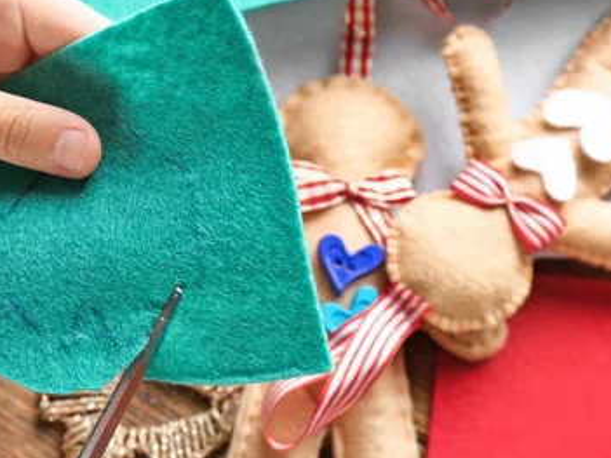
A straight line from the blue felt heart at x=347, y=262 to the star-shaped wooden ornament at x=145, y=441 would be 9.3 centimetres long.
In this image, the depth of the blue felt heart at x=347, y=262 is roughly 54.9 centimetres.
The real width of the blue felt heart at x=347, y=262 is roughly 2.2 centimetres.
